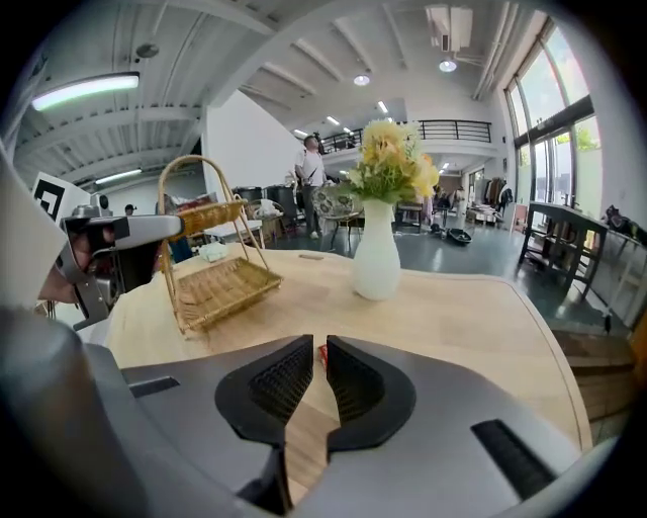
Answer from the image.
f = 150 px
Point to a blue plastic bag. No blue plastic bag visible.
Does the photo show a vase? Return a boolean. True
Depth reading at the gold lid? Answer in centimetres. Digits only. Not in this picture.
